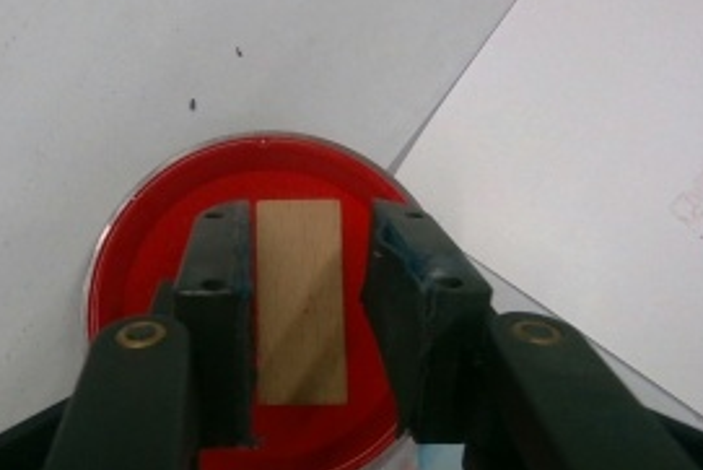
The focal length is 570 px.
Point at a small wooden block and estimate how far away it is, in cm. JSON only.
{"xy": [302, 294], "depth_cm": 10.2}
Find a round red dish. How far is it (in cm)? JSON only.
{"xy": [320, 442], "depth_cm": 11.7}
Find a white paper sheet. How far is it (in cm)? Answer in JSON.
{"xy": [644, 71], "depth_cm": 14.1}
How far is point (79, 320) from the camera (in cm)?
13.4
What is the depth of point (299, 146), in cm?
12.4
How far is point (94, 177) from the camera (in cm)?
13.9
